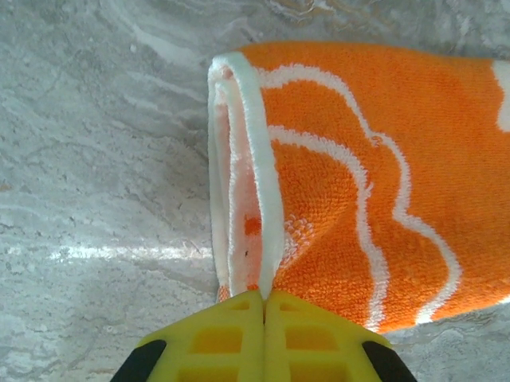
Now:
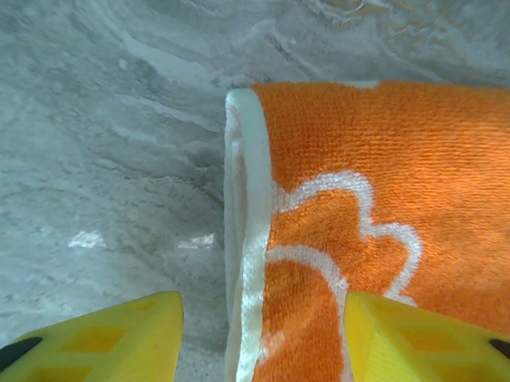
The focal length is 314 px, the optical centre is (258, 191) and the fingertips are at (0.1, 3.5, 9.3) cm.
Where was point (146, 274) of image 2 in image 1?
[148, 218]
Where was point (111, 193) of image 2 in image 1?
[122, 149]
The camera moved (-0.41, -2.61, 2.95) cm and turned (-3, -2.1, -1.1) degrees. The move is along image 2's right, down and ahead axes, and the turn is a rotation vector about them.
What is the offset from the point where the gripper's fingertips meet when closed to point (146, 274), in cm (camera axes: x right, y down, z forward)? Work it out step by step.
Match in image 1: (148, 218)
Lens distortion: small
Corrected for the turn = (148, 218) rotated by (3, 2.1, 1.1) degrees = (161, 199)
Parallax in y = 199 - 274 = -75 px
Pixels from centre = 199 - 191 = 8 px
Depth = (focal length * move down - pixels from centre * move ahead) / parallax = (314 * (-2.61) - 8 * 2.95) / (-75) = (-819.54 - 23.6) / (-75) = -843.14 / (-75) = 11.2 cm
Right of the camera = (x - centre x) * depth / focal length = (146 - 258) * 11.2 / 314 = -4.0 cm
Down from the camera = (y - centre y) * depth / focal length = (274 - 191) * 11.2 / 314 = 3.0 cm
From the fingertips = (right, down, depth) - fingertips = (-4.0, 3.0, 11.2) - (0.1, 3.5, 9.3) = (-4.1, -0.5, 1.9) cm
Would the fingertips close on that exact spot? no
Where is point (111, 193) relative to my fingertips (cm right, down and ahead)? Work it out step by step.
Match in image 1: (122, 149)
Lens distortion: small
Corrected for the turn = (122, 149) rotated by (3, 2.1, 1.1) degrees = (135, 130)
Parallax in y = 130 - 193 = -63 px
Pixels from centre = 130 - 191 = -61 px
Depth = (focal length * move down - pixels from centre * move ahead) / parallax = (314 * (-2.61) - (-61) * 2.95) / (-63) = (-819.54 - (-179.95)) / (-63) = -639.59 / (-63) = 10.2 cm
Right of the camera = (x - centre x) * depth / focal length = (111 - 258) * 10.2 / 314 = -4.8 cm
Down from the camera = (y - centre y) * depth / focal length = (193 - 191) * 10.2 / 314 = 0.1 cm
From the fingertips = (right, down, depth) - fingertips = (-4.8, 0.1, 10.2) - (0.1, 3.5, 9.3) = (-4.9, -3.4, 0.9) cm
Would the fingertips close on that exact spot? no
